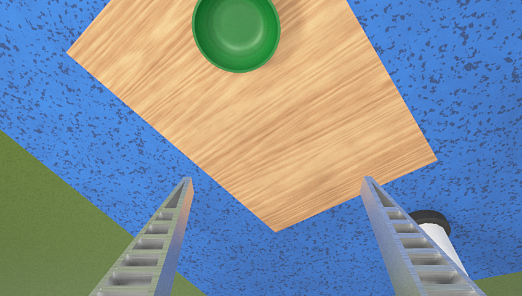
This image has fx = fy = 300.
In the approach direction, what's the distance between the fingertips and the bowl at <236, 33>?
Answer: 8.9 inches in the pointing direction.
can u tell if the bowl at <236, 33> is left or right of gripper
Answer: Left, that's it.
